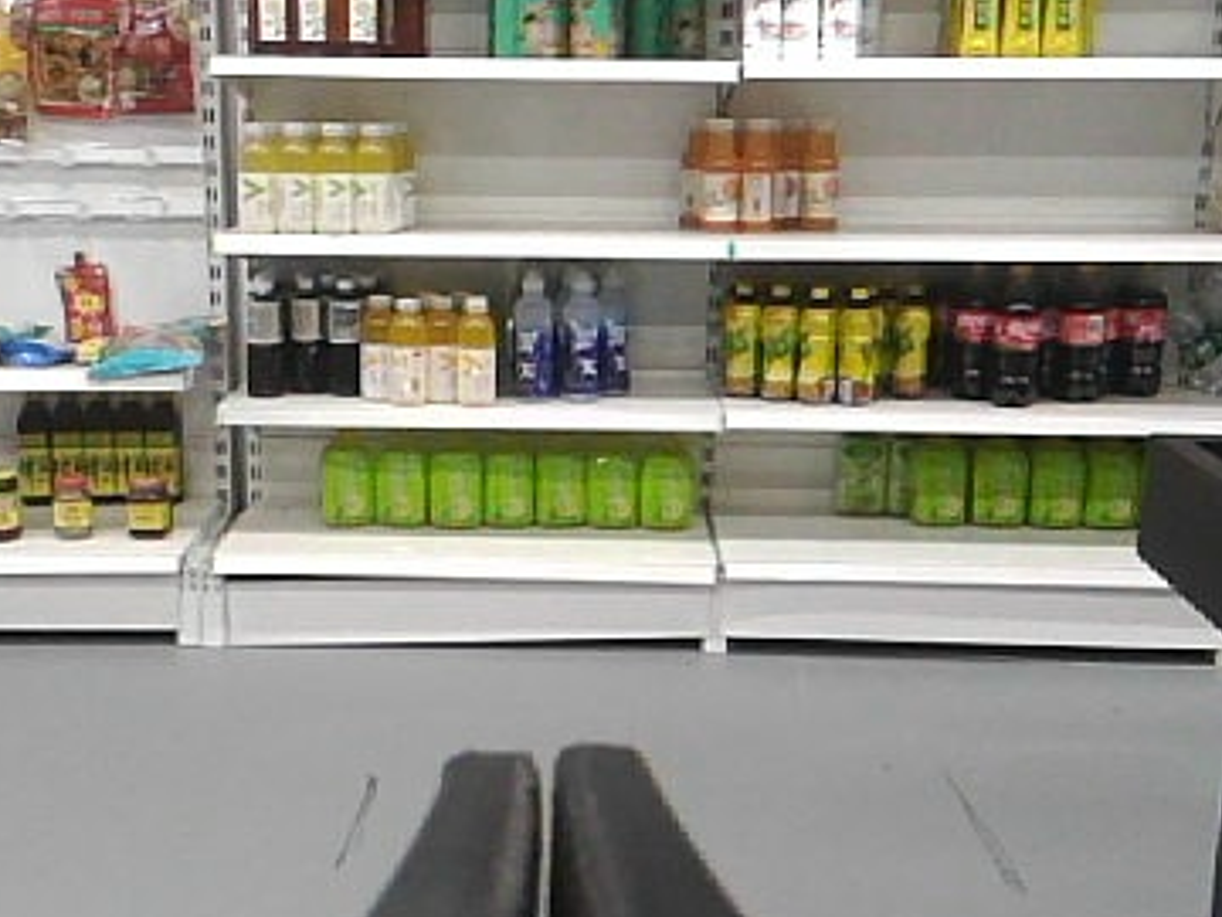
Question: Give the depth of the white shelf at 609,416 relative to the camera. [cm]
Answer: 284.3 cm

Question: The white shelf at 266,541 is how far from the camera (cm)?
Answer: 294.7 cm

